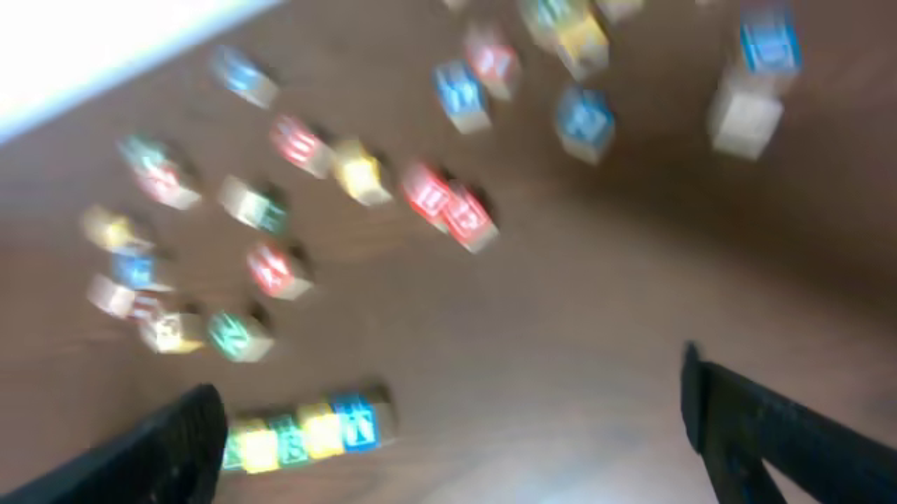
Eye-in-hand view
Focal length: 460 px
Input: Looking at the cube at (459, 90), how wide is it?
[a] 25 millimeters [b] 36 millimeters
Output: b
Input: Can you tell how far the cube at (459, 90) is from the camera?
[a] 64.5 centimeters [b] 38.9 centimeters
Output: b
